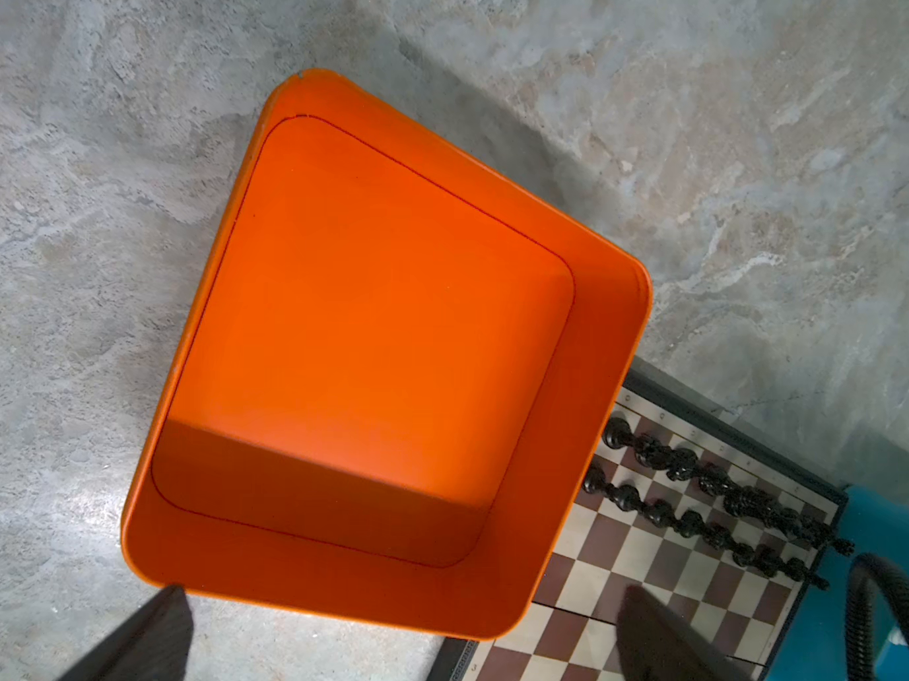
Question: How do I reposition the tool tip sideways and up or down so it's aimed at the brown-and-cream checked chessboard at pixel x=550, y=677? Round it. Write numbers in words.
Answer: right by four inches, then down by nine inches

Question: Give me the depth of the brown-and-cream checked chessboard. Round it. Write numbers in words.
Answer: eleven inches

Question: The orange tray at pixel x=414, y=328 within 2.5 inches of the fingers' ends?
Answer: no

